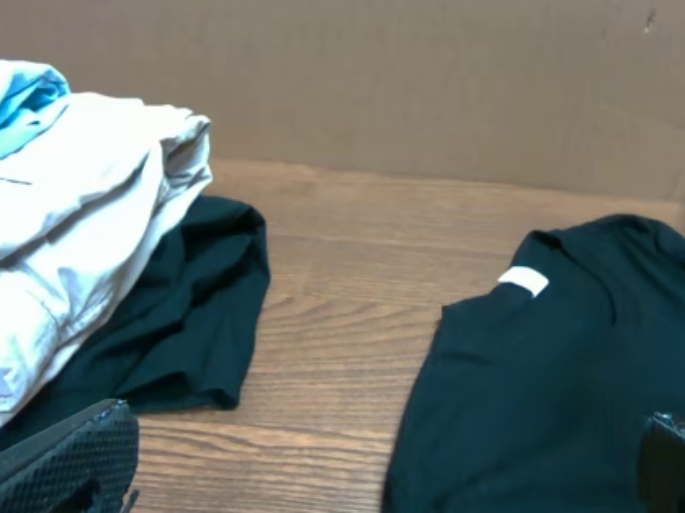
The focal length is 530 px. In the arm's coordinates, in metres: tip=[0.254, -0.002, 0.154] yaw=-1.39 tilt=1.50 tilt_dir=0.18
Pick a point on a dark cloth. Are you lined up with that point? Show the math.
Dark cloth: pixel (654, 332)
Going straight down, the gripper lands: below the image
Error right in the image ≈ 0.220 m
Error up in the image ≈ 0.254 m
Image right, in the arm's axes = (cos(yaw), sin(yaw)) = (cos(-1.39), sin(-1.39)) = (0.180, -0.984)
Image up, in the arm's axes = (-sin(yaw), cos(yaw)) = (0.984, 0.180)
Move = error right * image right + error up * image up = 0.220 * (0.180, -0.984) + 0.254 * (0.984, 0.180) = (0.290, -0.171) m
Target = tip + move = (0.254, -0.002) + (0.290, -0.171) = (0.544, -0.173) m
Distance to move = sqrt(0.290^2 + (-0.171)^2) = 0.337 m
Lined up (within 0.02 m)? 0.337 >= 0.02, so no
